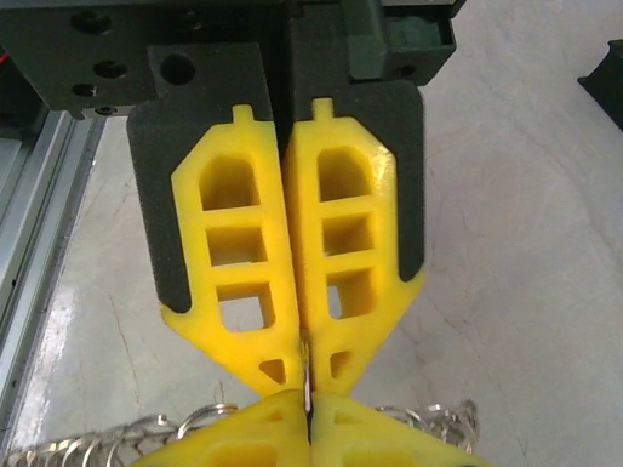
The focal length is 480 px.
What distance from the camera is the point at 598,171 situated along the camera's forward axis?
384 millimetres

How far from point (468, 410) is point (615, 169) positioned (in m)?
0.256

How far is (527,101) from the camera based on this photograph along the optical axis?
1.360ft

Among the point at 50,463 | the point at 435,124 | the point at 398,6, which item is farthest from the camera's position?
the point at 435,124

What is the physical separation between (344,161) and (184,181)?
31mm

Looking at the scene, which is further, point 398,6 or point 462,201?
point 462,201

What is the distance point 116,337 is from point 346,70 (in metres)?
0.204

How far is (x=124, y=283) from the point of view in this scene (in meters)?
0.258

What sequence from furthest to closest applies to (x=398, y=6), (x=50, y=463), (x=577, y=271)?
(x=577, y=271) → (x=50, y=463) → (x=398, y=6)

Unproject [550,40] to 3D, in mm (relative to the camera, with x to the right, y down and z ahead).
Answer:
(237, -191, 475)

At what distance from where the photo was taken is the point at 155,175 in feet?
0.275

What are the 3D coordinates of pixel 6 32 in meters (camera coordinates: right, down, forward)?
(-0.053, -0.035, 0.082)

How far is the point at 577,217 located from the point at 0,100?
0.402m

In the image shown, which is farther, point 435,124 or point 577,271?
point 435,124

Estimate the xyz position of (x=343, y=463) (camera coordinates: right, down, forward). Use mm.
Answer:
(5, 33, 68)

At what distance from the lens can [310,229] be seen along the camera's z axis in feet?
0.299

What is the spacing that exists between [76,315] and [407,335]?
181mm

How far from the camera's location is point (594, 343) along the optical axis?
29.6 cm

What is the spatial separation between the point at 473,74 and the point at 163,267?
15.82 inches

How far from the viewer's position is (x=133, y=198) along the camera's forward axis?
28.8 cm

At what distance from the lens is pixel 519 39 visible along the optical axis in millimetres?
466

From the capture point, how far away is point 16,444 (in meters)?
0.208

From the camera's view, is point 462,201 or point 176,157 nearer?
point 176,157
